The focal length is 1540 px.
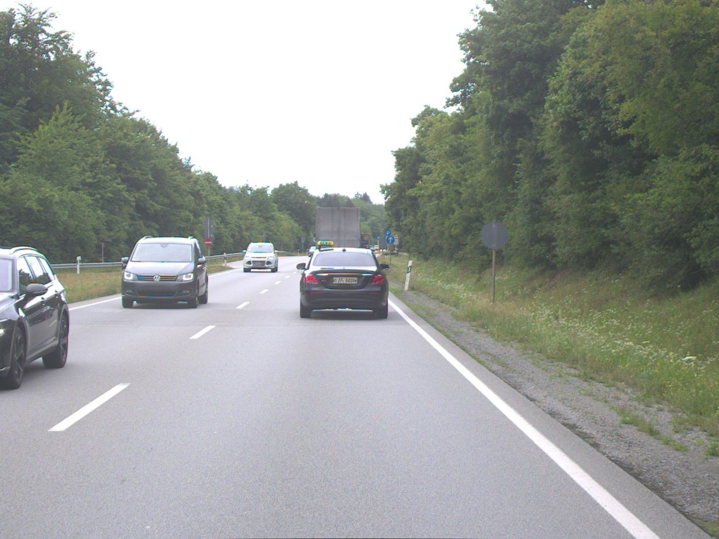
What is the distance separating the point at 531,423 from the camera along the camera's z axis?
13095 millimetres

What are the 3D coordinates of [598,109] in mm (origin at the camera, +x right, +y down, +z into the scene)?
(5257, -3508, 33961)

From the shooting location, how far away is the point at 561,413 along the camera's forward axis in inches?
562

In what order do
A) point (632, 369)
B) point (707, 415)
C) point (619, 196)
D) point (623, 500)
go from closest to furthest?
point (623, 500) < point (707, 415) < point (632, 369) < point (619, 196)

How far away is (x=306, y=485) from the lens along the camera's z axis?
9691 millimetres

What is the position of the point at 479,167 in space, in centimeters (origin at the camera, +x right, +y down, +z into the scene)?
(530, -447, 6801)

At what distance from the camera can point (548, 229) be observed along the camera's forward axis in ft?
160

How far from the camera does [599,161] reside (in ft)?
122

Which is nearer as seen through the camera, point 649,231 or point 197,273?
point 649,231

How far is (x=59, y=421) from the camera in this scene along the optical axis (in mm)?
13089

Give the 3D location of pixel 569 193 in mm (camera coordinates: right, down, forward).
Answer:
(5822, -2106, 42864)

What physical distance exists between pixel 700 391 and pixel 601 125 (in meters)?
19.2

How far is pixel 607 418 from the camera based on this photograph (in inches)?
545

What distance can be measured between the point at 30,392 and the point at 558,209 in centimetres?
3489

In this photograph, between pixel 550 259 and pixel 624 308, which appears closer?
pixel 624 308

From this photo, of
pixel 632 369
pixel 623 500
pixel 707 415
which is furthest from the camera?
pixel 632 369

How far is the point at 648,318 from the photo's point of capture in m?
28.8

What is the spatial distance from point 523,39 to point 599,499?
37.8m

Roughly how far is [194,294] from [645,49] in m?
19.6

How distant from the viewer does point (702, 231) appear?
29.8 metres

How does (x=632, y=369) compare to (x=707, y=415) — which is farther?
(x=632, y=369)

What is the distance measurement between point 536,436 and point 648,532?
4111 mm

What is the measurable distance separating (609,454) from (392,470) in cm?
181
